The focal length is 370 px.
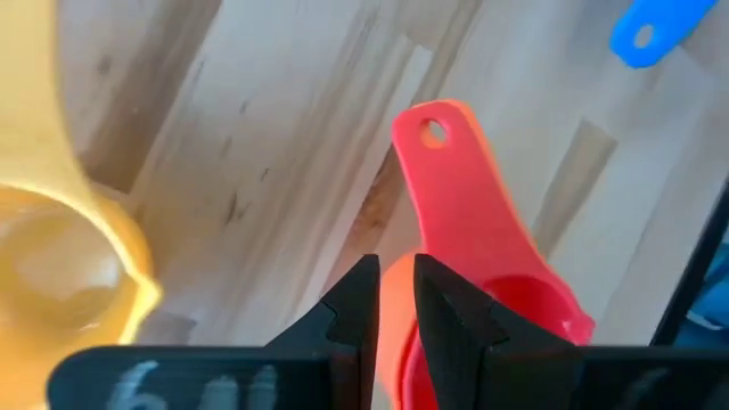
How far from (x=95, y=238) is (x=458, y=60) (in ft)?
0.567

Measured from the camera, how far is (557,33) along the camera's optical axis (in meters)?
0.190

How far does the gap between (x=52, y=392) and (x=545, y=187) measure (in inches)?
8.34

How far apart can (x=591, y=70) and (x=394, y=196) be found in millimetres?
133

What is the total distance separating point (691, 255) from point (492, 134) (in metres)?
0.181

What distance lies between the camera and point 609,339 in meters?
0.235

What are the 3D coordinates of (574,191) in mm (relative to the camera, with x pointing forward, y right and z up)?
(208, 118, 9)

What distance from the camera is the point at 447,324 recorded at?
3.02 inches

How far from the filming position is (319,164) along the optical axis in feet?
0.535

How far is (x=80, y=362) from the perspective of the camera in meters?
0.035

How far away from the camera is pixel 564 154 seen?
0.203m

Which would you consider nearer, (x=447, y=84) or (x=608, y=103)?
(x=447, y=84)

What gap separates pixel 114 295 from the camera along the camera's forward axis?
0.472 feet

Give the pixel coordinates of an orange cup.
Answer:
(391,330)

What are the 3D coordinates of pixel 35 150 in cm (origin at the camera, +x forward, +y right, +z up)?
(10.0, -9.0, 1.6)

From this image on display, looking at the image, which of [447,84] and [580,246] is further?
[580,246]

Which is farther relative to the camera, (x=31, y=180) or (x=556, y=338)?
(x=31, y=180)

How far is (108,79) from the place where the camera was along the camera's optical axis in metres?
0.135
